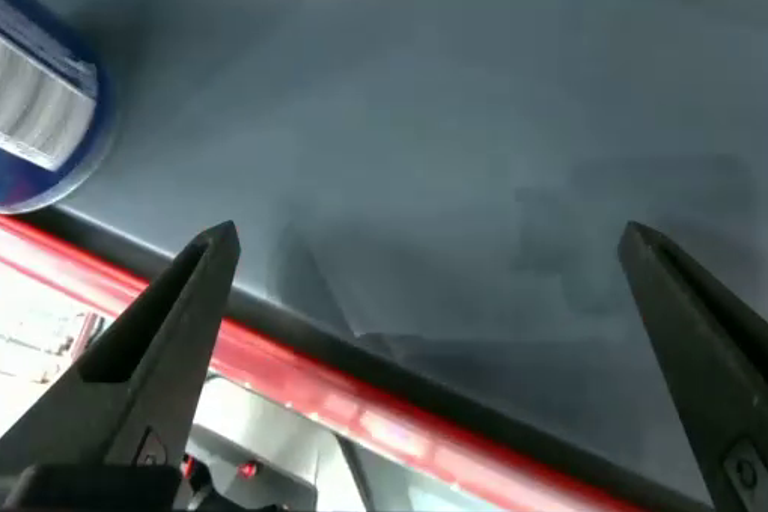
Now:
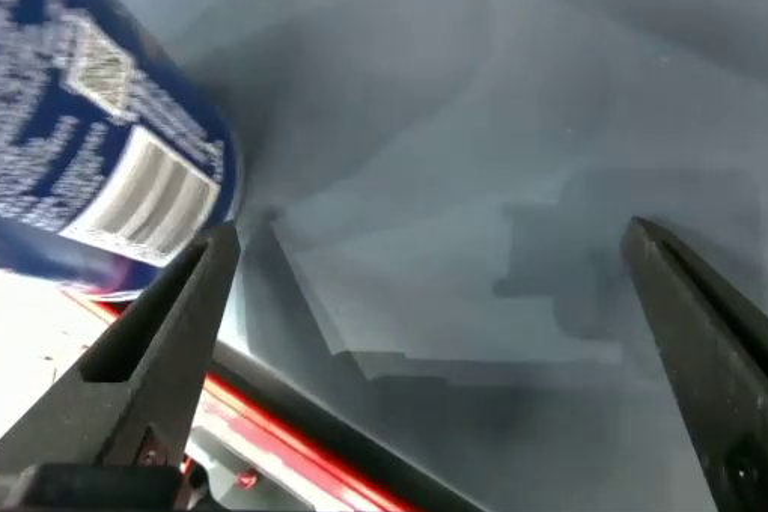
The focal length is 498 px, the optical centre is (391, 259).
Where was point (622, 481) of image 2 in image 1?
[439, 300]
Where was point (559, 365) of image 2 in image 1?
[386, 223]
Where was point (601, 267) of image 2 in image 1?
[414, 146]
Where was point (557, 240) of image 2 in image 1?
[380, 131]
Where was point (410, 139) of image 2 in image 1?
[262, 72]
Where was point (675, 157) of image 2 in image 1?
[466, 58]
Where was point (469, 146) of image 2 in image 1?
[308, 71]
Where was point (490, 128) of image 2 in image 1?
[323, 56]
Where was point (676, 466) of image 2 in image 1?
[479, 283]
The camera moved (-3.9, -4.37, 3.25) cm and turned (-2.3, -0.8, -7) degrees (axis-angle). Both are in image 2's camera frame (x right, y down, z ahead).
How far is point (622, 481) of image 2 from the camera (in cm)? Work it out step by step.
Same point in image 1: (439, 300)
Lens distortion: small
With the camera's turn undone = (439, 300) rotated by (2.3, 0.8, 7) degrees = (442, 286)
Disparity in y = 286 - 481 = -195 px
Pixels from centre = 286 - 259 = 27 px
Depth = (focal length × move down - pixels from centre × move ahead) / disparity = (498 × (-4.37) - 27 × 3.25) / (-195) = (-2176.26 - 87.75) / (-195) = -2264.01 / (-195) = 11.6 cm
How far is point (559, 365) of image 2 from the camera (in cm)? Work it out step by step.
Same point in image 1: (386, 223)
Lens distortion: small
With the camera's turn undone = (386, 223) rotated by (2.3, 0.8, 7) degrees = (399, 203)
Disparity in y = 203 - 365 = -162 px
Pixels from centre = 203 - 259 = -56 px
Depth = (focal length × move down - pixels from centre × move ahead) / disparity = (498 × (-4.37) - (-56) × 3.25) / (-162) = (-2176.26 - (-182)) / (-162) = -1994.26 / (-162) = 12.3 cm
